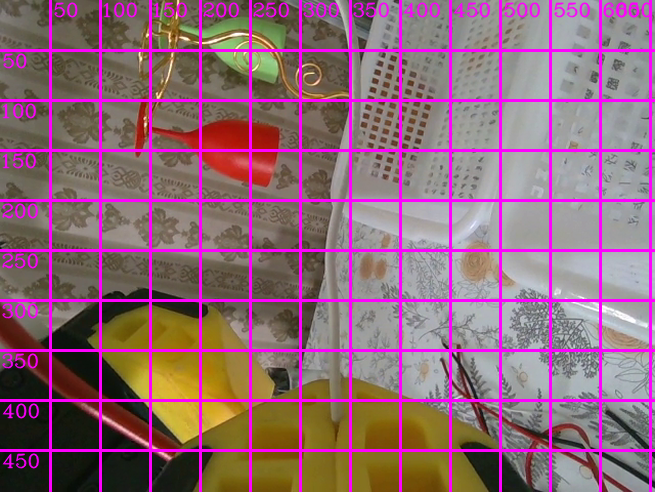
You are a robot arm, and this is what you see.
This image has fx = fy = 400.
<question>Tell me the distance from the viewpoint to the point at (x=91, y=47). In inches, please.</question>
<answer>23.8</answer>
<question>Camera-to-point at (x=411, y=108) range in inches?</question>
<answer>18.9</answer>
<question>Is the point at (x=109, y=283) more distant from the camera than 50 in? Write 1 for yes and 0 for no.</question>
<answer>0</answer>
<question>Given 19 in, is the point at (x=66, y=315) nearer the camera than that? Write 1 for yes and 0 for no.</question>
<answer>0</answer>
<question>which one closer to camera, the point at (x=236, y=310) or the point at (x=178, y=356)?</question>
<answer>point at (x=178, y=356)</answer>
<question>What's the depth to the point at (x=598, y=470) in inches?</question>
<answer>10.1</answer>
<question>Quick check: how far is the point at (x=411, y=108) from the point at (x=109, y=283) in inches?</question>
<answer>21.9</answer>
